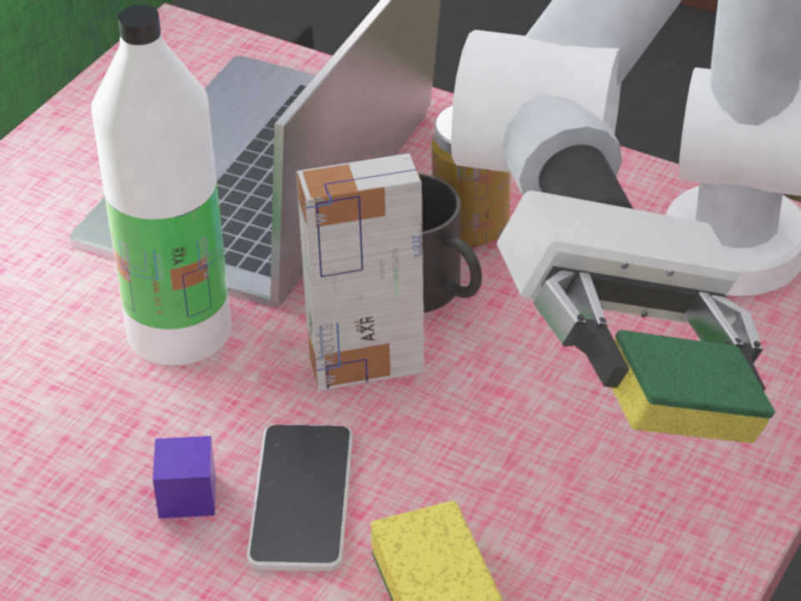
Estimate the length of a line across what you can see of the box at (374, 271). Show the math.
Actual size ≈ 9.2 cm
Edges: (304, 276), (422, 268)
Apparent size = √((422 − 304)² + (276 − 268)²) = 118 px
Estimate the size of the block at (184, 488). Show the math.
Actual size ≈ 6.0 cm
Edges: (182, 437), (186, 517)
Apparent size = √((186 − 182)² + (517 − 437)²) = 80 px
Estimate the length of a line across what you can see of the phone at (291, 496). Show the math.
Actual size ≈ 7.0 cm
Edges: (255, 493), (346, 501)
Apparent size = √((346 − 255)² + (501 − 493)²) = 91 px
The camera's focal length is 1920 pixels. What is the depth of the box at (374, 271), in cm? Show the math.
Depth = focal length × actual size ÷ apparent size = 1920 × 9.2 ÷ 118 = 149.7 cm
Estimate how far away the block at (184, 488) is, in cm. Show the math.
Depth = focal length × actual size ÷ apparent size = 1920 × 6.0 ÷ 80 = 144.0 cm
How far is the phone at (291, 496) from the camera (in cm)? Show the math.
Depth = focal length × actual size ÷ apparent size = 1920 × 7.0 ÷ 91 = 147.7 cm
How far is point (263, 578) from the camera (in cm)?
140.8
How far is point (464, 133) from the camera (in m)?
1.29
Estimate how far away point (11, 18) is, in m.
1.77
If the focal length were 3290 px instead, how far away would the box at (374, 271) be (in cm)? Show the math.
Depth = focal length × actual size ÷ apparent size = 3290 × 9.2 ÷ 118 = 256.5 cm
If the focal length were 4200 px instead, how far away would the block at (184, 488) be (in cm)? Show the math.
Depth = focal length × actual size ÷ apparent size = 4200 × 6.0 ÷ 80 = 315.0 cm
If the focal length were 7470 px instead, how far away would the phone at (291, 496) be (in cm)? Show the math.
Depth = focal length × actual size ÷ apparent size = 7470 × 7.0 ÷ 91 = 574.6 cm
